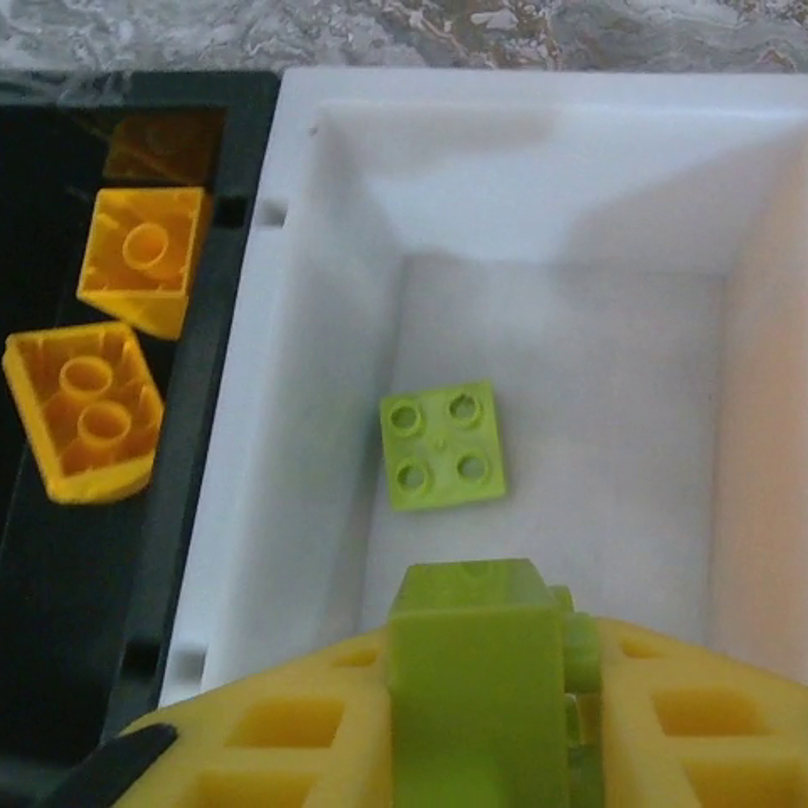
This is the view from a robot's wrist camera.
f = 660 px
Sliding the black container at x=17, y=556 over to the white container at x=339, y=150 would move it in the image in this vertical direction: up.
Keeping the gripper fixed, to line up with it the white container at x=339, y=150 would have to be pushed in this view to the right.
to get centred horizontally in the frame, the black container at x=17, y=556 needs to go right.
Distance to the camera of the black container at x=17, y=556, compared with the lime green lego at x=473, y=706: farther.
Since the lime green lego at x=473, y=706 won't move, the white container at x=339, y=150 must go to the right in the image to meet it.
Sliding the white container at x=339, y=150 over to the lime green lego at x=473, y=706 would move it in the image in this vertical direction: down.
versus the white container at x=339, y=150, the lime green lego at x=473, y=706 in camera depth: closer
